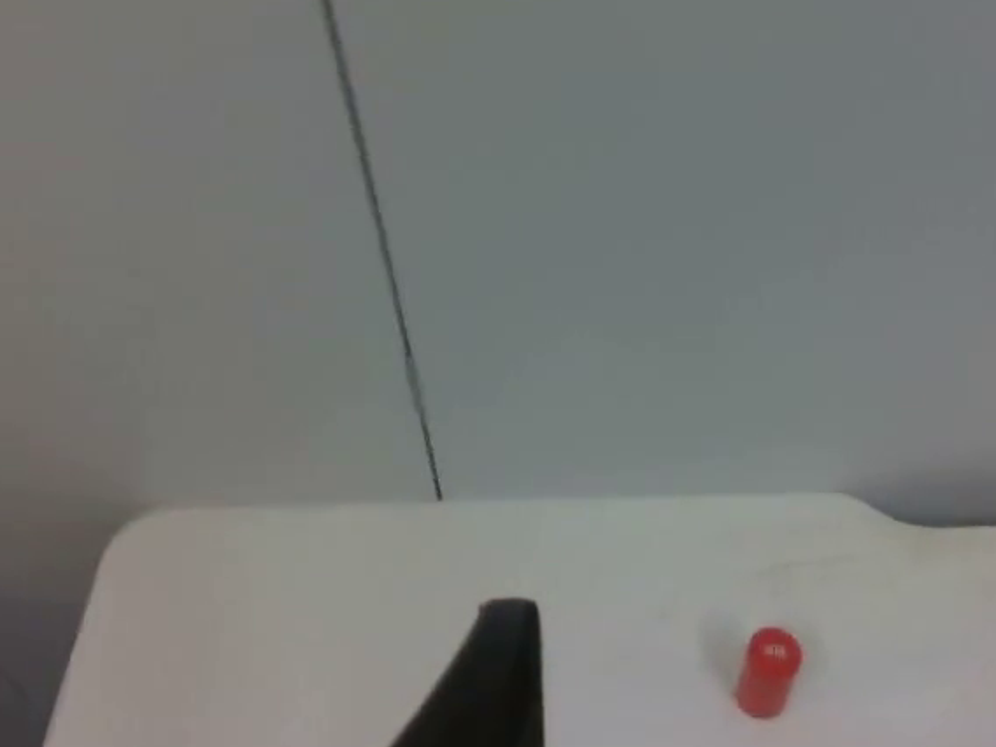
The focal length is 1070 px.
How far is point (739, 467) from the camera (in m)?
0.703
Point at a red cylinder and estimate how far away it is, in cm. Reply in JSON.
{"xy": [768, 672], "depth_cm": 57.5}
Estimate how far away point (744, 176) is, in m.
0.528
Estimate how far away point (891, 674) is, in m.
0.630
